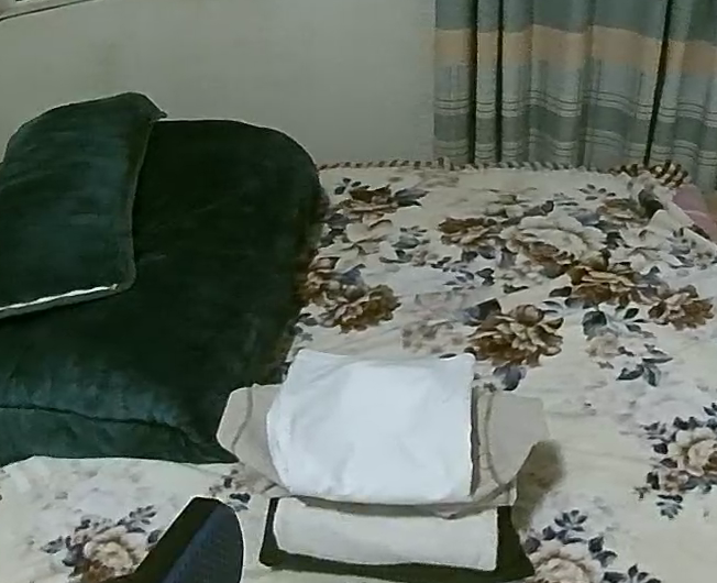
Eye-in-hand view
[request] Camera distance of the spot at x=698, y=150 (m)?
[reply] 1.592 m.
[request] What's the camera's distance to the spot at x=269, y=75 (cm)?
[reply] 174.8 cm.
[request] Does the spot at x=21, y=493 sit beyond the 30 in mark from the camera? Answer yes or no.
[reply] Yes.
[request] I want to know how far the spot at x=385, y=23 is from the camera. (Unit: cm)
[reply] 163.4 cm.
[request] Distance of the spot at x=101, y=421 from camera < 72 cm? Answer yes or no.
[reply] No.
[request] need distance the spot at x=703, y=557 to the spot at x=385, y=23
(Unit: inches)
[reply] 55.9 in.
